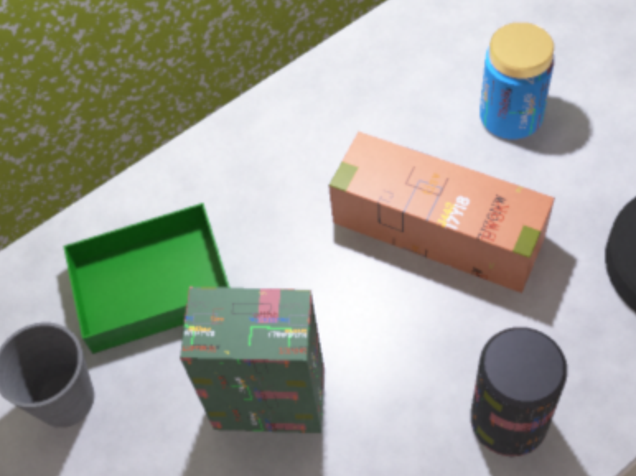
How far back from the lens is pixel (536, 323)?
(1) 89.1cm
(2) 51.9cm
1
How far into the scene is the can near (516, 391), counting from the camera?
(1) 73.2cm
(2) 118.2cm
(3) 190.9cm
1
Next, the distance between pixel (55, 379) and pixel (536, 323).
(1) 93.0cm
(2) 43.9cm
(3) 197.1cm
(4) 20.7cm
2
